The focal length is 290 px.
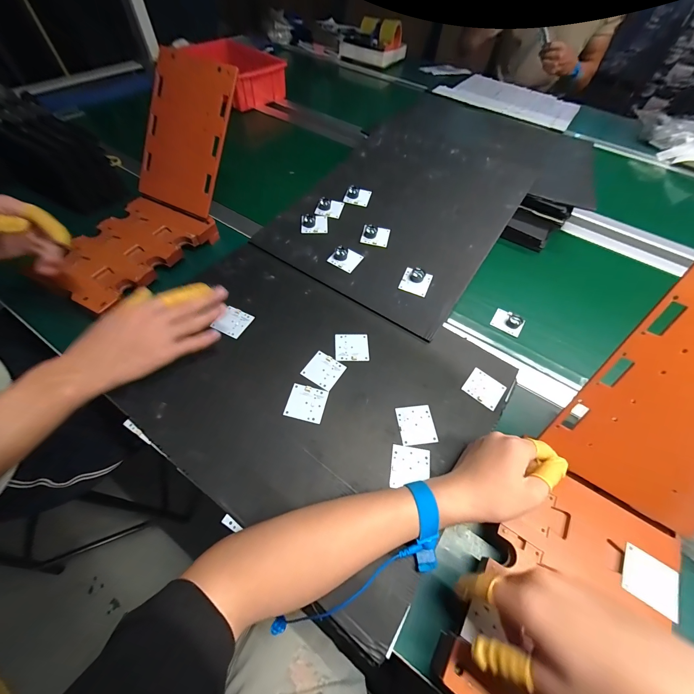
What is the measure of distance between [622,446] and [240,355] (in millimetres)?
447

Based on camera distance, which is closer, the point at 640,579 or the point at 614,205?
the point at 640,579

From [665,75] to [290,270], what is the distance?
86.99 inches

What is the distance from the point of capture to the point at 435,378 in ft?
1.304

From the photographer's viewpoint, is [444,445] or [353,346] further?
[353,346]

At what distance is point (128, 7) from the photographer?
0.843 meters

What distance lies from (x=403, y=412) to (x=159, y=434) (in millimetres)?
296

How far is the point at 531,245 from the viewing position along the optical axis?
23.05 inches

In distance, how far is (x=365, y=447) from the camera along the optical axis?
13.65 inches

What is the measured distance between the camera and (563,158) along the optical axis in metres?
0.650

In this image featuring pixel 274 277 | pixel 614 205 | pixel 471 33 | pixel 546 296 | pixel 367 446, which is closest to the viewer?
pixel 367 446

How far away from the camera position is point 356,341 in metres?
0.423

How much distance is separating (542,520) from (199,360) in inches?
17.13

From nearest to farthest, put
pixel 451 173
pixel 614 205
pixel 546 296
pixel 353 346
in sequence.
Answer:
pixel 353 346 → pixel 546 296 → pixel 451 173 → pixel 614 205

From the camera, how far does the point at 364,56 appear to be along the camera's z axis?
3.500ft

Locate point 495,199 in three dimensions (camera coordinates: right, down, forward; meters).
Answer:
(0.283, -0.281, 0.556)

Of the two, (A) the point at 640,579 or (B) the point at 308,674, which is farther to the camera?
(B) the point at 308,674

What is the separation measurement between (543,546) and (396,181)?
61.0 cm

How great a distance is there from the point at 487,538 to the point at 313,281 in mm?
412

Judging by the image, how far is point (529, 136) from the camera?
692 millimetres

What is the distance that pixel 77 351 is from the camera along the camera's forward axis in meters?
0.299

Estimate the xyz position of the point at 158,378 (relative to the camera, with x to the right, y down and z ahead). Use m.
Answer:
(-0.226, 0.037, 0.349)

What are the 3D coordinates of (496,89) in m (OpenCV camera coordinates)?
(0.539, -0.929, 1.053)
